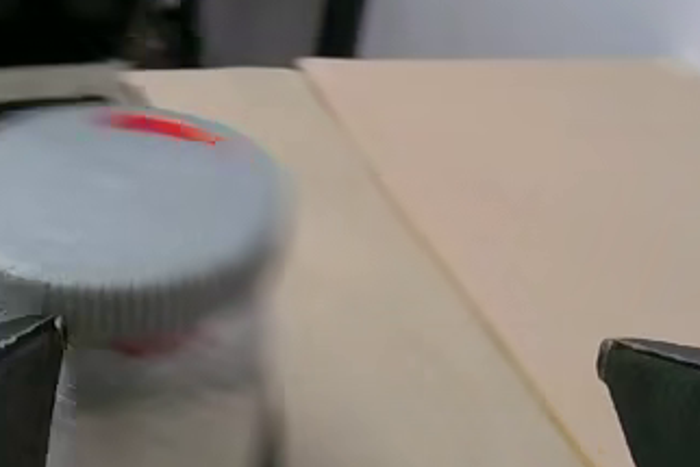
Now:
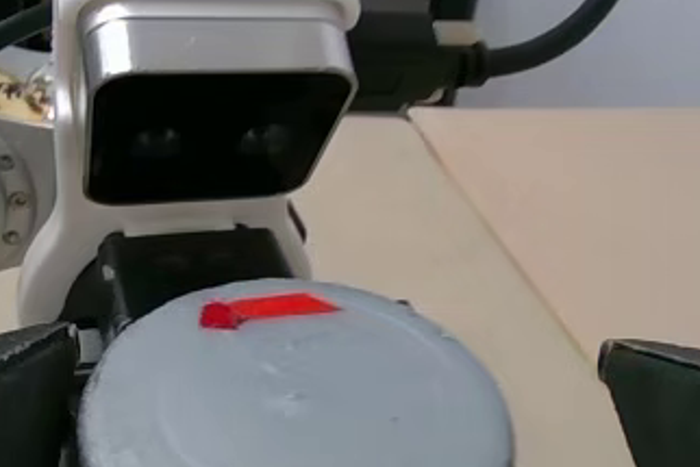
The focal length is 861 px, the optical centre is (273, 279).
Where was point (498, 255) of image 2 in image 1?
[383, 195]
